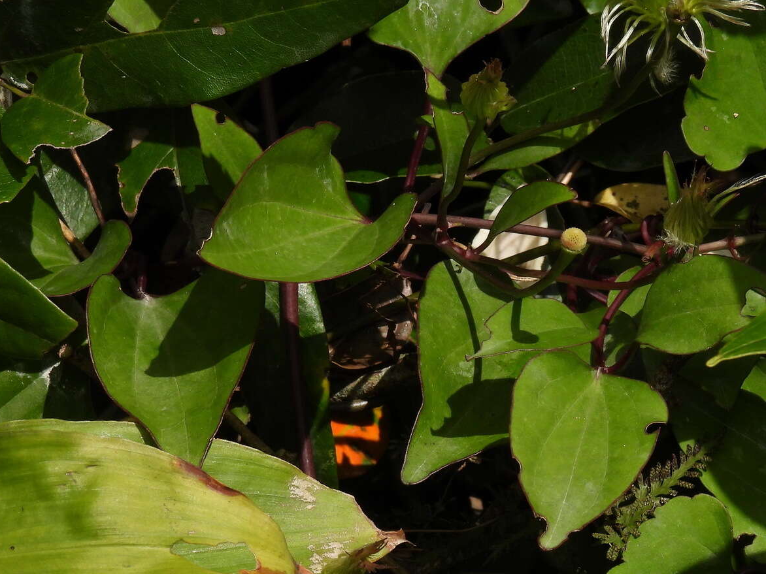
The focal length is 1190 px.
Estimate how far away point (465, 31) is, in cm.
39.2
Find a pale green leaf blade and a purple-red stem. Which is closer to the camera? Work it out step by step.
Pale green leaf blade: at (455, 377), depth ~ 35.7 cm
Purple-red stem: at (297, 373), depth ~ 39.4 cm
Depths: 35.7 < 39.4
Answer: pale green leaf blade
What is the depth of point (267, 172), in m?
0.337
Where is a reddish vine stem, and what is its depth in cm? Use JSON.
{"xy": [614, 309], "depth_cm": 36.1}
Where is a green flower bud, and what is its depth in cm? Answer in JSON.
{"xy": [487, 93], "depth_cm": 33.9}
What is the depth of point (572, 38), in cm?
40.8
